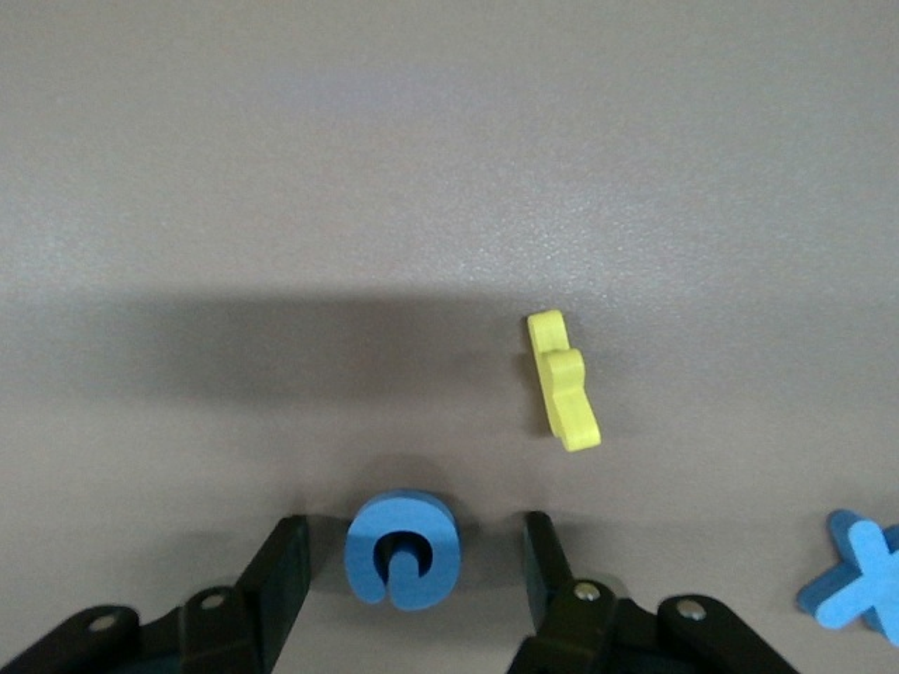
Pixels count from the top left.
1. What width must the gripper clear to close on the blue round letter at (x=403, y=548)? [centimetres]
3.1
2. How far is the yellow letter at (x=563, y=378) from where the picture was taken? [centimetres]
13.1
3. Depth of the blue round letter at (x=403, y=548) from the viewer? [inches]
5.7
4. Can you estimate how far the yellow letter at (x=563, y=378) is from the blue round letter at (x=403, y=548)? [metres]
0.063
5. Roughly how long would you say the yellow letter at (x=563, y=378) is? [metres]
0.036
